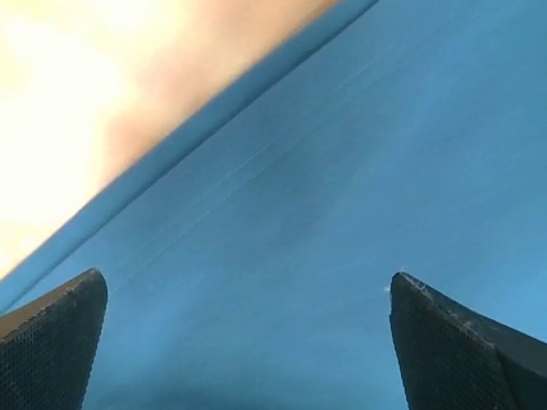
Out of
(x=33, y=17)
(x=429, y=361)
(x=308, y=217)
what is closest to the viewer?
(x=429, y=361)

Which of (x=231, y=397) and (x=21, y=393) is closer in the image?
(x=21, y=393)

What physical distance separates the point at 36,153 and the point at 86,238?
0.037 metres

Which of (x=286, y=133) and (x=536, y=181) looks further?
(x=536, y=181)

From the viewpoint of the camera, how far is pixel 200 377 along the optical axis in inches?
8.40

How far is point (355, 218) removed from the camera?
0.204m

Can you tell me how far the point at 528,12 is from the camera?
193mm

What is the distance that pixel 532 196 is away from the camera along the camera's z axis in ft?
0.702

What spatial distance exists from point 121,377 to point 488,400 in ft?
0.531

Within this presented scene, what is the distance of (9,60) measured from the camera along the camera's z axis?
0.170 meters

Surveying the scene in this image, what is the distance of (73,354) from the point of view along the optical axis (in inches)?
4.80

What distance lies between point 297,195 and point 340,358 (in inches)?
3.06

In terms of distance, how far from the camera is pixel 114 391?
0.209 meters

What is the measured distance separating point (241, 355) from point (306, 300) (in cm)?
3.7

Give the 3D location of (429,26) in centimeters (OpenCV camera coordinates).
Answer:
(5.8, -6.6, 18.9)

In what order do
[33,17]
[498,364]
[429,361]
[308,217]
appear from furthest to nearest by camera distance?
1. [308,217]
2. [33,17]
3. [429,361]
4. [498,364]

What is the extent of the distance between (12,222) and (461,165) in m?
0.178

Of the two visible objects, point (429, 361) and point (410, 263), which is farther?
point (410, 263)

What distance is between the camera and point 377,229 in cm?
20.7

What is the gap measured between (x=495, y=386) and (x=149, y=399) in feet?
0.539

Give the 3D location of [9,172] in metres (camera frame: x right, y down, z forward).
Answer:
(-0.097, -0.012, 0.180)

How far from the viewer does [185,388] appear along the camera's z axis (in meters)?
0.214

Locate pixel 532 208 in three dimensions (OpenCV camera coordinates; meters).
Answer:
(0.109, 0.002, 0.215)
